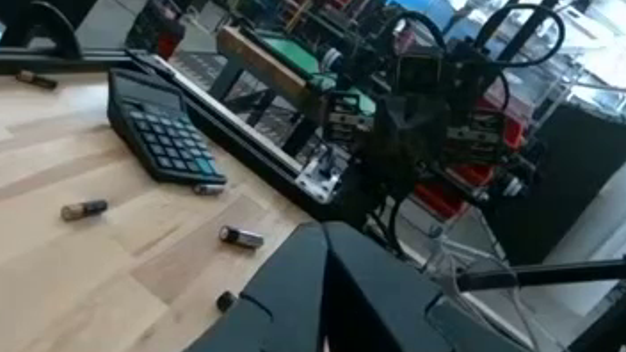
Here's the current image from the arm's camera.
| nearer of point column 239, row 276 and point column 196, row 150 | point column 239, row 276 |
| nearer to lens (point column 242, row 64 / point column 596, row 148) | point column 242, row 64 |
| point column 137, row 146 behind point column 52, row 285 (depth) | 8.9 in |
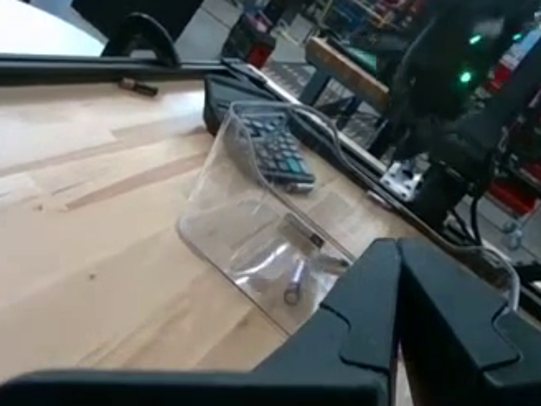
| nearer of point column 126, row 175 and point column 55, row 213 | point column 55, row 213 |
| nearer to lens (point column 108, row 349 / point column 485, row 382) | point column 485, row 382 |
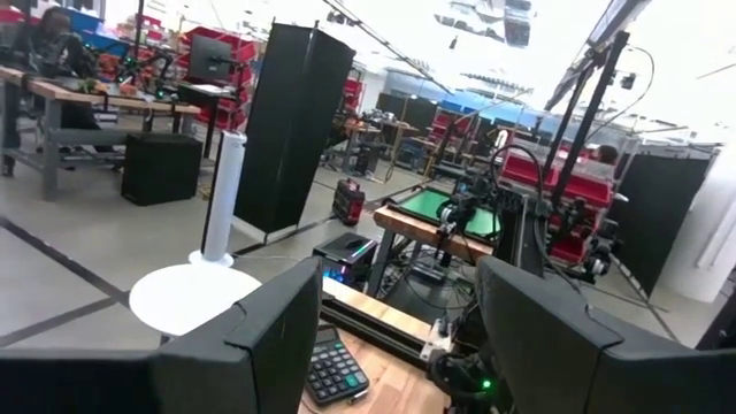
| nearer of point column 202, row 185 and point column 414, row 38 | point column 202, row 185 |
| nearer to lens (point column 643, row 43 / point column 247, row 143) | point column 247, row 143 |
